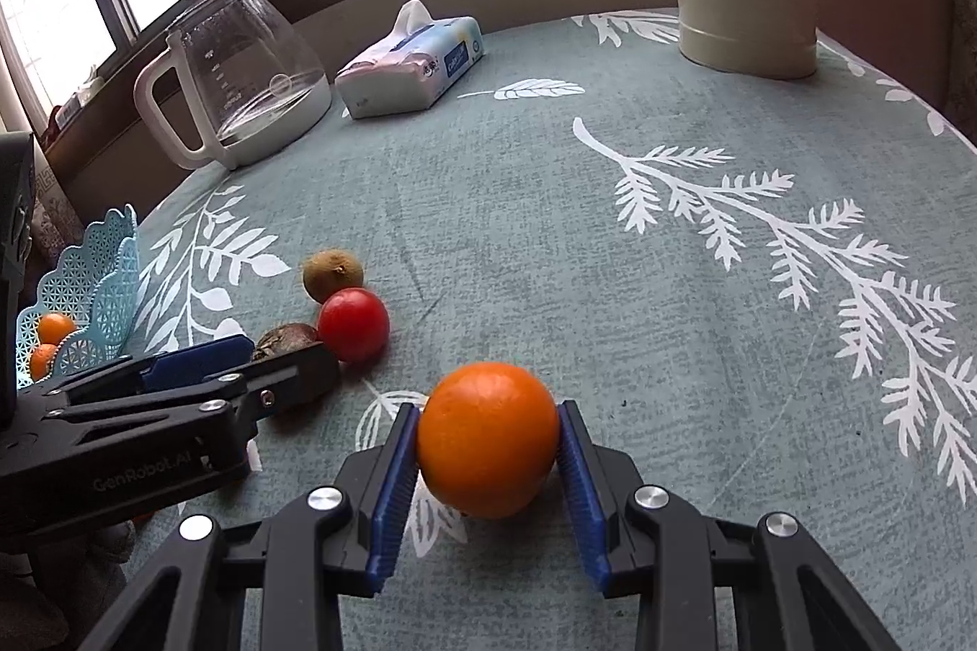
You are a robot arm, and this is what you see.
**Question:** Depth-wise, the brownish round fruit seen at <333, 269> or the red cherry tomato: which comes first?
**Answer:** the red cherry tomato

**Question:** gripper aperture needed for the big orange seen at <490, 425>?
**Answer:** 3.5cm

**Question:** What distance separates the big orange seen at <490, 425> from the camera?
**Answer:** 10.0cm

